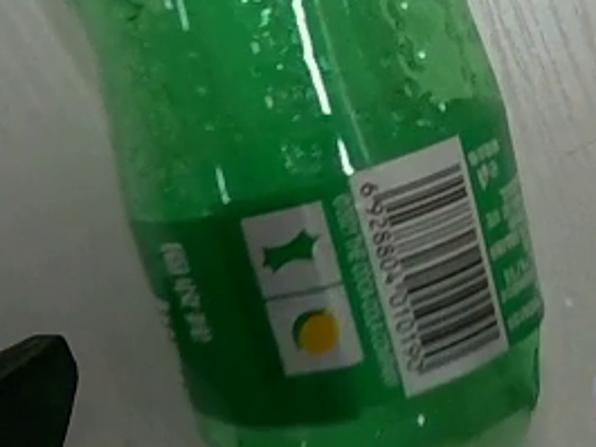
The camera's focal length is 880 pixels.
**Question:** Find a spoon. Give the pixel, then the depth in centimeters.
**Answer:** Not in view

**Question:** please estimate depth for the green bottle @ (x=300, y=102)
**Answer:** Approx. 11.1 centimeters

